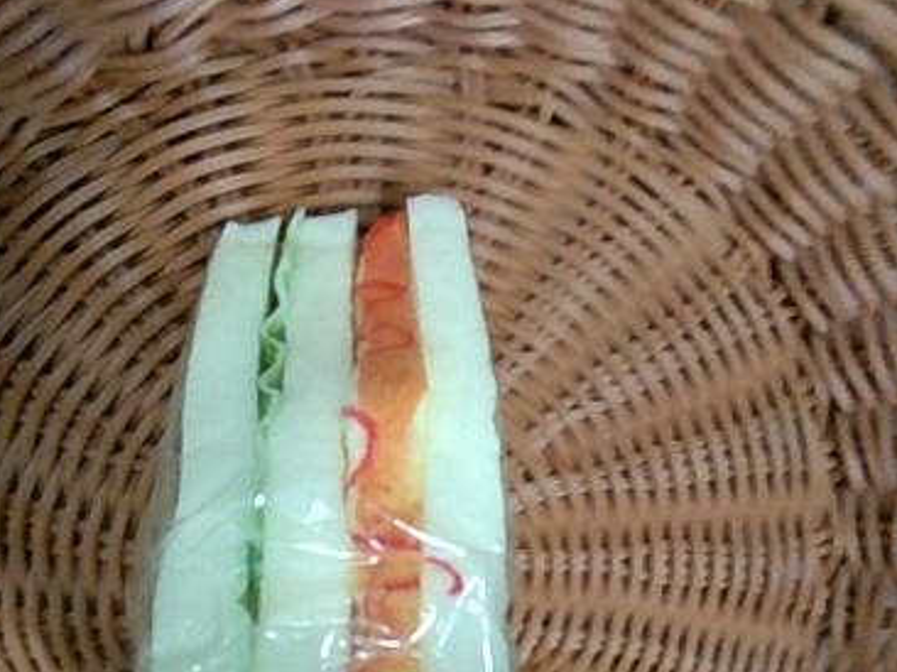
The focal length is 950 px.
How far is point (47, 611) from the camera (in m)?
0.199
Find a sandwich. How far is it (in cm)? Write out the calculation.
Position in the image: (336, 597)
Opposite edges: (150, 592), (506, 592)
Size in the image = 506 - 150 = 356 px
Actual size ≈ 5.2 cm
Distance = focal length · actual size / size in the image = 950 · 5.2 / 356 = 13.9 cm
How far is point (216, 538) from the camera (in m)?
0.139
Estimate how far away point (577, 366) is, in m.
0.209
